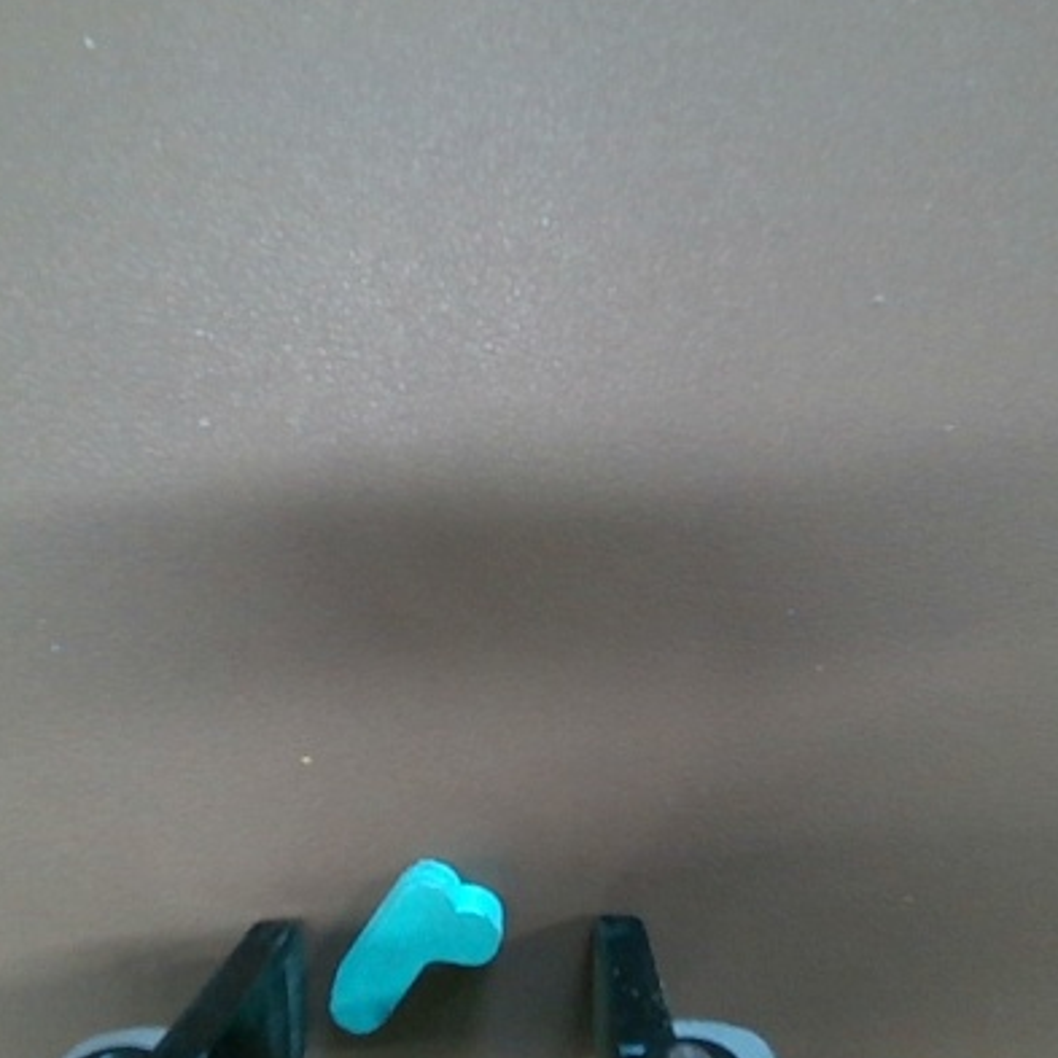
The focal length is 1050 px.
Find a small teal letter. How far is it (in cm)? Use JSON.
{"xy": [405, 948], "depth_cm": 14.6}
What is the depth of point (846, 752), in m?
0.151
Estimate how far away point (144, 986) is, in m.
0.153
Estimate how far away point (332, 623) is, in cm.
14.6
